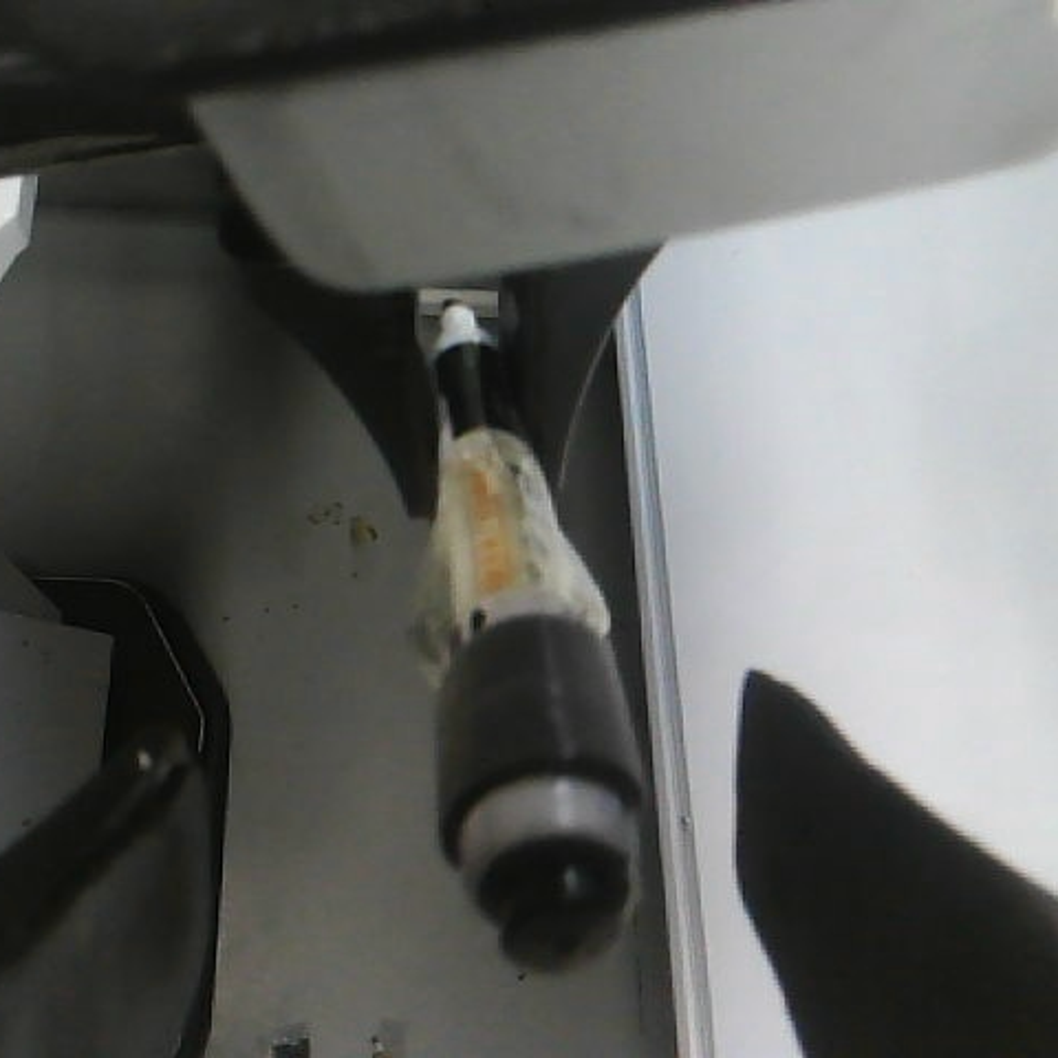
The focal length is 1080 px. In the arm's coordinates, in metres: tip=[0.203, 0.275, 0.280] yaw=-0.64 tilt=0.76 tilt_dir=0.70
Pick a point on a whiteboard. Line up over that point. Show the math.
Whiteboard: pixel (900, 397)
Spot straight below the gripper: (484, 801)
Gap right in the image ≈ 0.212 m
Gap up in the image ≈ 0.171 m
Image right, in the arm's axes = (cos(yaw), sin(yaw)) = (cos(-0.64), sin(-0.64)) = (0.802, -0.597)
Image up, in the arm's axes = (-sin(yaw), cos(yaw)) = (0.597, 0.802)
Move = gap right × image right + gap up × image up = 0.212 × (0.802, -0.597) + 0.171 × (0.597, 0.802) = (0.272, 0.011) m
Goal = tip + move = (0.203, 0.275) + (0.272, 0.011) = (0.475, 0.286) m
Distance to move = √(0.272² + 0.011²) = 0.272 m
Lined up already (within 0.02 m)? 0.272 ≥ 0.02, so no
